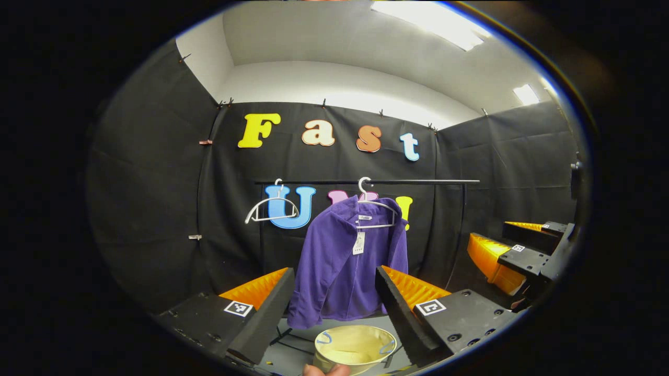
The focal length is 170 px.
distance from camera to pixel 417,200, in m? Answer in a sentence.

From the lens, pixel 417,200 is about 1.277 meters away.

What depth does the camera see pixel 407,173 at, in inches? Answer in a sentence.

The camera sees pixel 407,173 at a depth of 51.3 inches.

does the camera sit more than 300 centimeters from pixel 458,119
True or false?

False.

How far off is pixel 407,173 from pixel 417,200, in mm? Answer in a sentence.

A straight line from pixel 417,200 to pixel 407,173 would be 268 millimeters long.

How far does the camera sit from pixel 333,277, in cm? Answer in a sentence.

Pixel 333,277 sits 52.8 centimeters from the camera.

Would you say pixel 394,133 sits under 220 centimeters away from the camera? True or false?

True.

